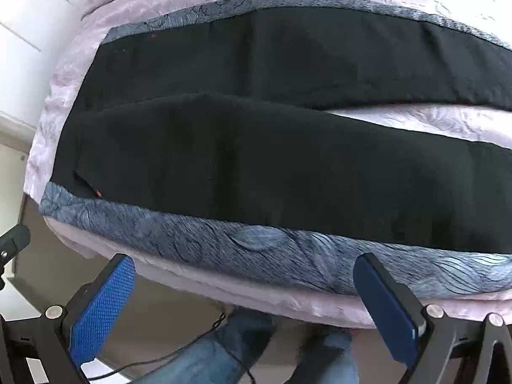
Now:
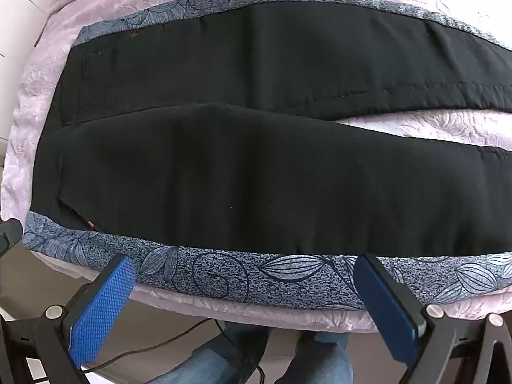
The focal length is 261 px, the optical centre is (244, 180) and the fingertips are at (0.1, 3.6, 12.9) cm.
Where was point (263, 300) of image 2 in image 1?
[231, 268]
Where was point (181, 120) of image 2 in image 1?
[176, 106]
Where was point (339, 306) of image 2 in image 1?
[302, 283]
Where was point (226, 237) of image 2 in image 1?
[205, 206]
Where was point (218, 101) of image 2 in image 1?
[215, 93]
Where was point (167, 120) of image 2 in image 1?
[168, 106]
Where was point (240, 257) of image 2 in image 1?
[214, 225]
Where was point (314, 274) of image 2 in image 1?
[278, 247]
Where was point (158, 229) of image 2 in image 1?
[151, 199]
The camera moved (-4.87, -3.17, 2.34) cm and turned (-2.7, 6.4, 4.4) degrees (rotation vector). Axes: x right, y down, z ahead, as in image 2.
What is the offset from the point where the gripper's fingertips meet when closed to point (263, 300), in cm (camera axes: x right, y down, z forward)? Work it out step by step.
Match in image 1: (231, 268)
Lens distortion: small
With the camera's turn undone = (231, 268) rotated by (2.7, -6.4, -4.4) degrees = (208, 257)
Shift in x = 208 - 263 = -55 px
Pixels from centre = 208 - 244 = -36 px
Depth = (focal length * move right - pixels from centre * move ahead) / shift = (261 * (-4.87) - (-36) * 2.34) / (-55) = (-1271.07 - (-84.24)) / (-55) = -1186.83 / (-55) = 21.6 cm
Right of the camera ~ 1.6 cm
Down from the camera ~ 10.7 cm
From the fingertips = (right, down, depth) - fingertips = (1.6, 10.7, 21.6) - (0.1, 3.6, 12.9) = (1.5, 7.1, 8.7) cm
Between the fingers? no
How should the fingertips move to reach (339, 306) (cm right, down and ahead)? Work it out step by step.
Match in image 1: (302, 283)
Lens distortion: too large to triangulate
Estimated depth ~ 18.6 cm
Right of the camera ~ 7.8 cm
Down from the camera ~ 10.3 cm
From the fingertips = (right, down, depth) - fingertips = (7.8, 10.3, 18.6) - (0.1, 3.6, 12.9) = (7.7, 6.7, 5.7) cm
Between the fingers? no
